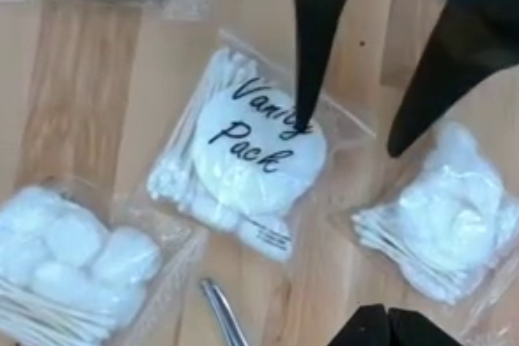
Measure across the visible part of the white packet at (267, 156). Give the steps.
Real span ≈ 7.7 cm
Opposite edges: (183, 113), (317, 182)
Span in the image = sqrt((317 - 183)^2 + (182 - 113)^2) = 151 px
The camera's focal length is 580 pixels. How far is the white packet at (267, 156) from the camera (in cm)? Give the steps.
Distance from the camera = focal length * real span / span in the image = 580 * 7.7 / 151 = 29.6 cm
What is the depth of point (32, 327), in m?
0.27
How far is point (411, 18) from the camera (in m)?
0.33
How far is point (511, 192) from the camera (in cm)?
34.2
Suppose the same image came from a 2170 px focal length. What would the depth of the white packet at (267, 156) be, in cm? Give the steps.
Distance from the camera = focal length * real span / span in the image = 2170 * 7.7 / 151 = 110.7 cm
